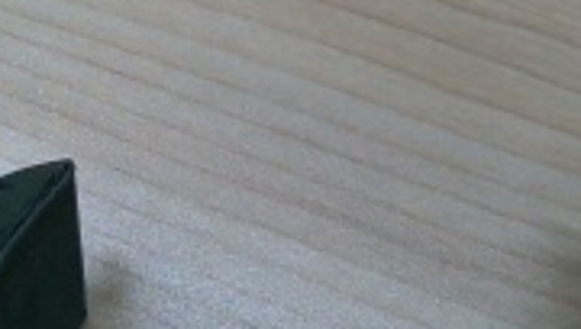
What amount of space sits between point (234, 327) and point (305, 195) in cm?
2.4

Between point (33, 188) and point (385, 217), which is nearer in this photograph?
point (33, 188)

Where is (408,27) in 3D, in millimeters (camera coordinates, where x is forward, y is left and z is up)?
(128, -21, 25)

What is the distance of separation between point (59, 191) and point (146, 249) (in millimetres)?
29

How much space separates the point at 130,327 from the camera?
103 mm

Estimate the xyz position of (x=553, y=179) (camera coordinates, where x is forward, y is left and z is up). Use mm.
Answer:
(114, -43, -2)

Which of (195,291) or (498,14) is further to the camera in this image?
(498,14)

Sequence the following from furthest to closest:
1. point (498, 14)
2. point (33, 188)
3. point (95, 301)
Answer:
point (498, 14) → point (95, 301) → point (33, 188)

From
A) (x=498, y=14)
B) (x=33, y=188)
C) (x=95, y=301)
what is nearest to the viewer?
(x=33, y=188)

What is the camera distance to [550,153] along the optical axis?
116 mm

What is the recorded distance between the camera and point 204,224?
110 mm

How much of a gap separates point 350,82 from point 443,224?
30 millimetres

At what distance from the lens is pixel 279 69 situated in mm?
124

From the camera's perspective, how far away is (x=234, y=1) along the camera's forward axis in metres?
0.131

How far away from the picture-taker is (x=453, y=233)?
109mm

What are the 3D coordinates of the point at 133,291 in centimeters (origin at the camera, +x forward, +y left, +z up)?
(10.6, 2.4, -1.9)

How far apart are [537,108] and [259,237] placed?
0.052 m

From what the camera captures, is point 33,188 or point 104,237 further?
point 104,237

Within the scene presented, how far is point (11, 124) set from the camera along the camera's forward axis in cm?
11.9

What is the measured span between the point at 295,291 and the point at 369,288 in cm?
1.1

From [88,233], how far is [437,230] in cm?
5.5

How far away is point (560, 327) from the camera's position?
10.3 cm

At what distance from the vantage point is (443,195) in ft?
0.369
